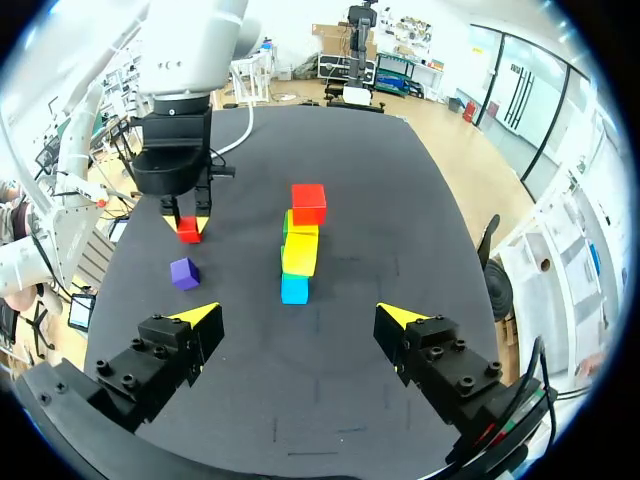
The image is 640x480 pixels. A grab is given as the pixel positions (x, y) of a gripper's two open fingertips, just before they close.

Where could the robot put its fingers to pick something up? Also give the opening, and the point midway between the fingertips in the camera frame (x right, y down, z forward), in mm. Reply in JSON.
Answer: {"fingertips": [[186, 254], [187, 303]], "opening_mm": 76, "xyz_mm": [-166, 62, 255]}

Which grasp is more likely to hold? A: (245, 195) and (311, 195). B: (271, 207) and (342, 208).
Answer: B

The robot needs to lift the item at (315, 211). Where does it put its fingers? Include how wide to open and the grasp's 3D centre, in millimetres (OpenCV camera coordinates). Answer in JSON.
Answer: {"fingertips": [[271, 251], [329, 207]], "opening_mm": 80, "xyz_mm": [-4, -5, 211]}

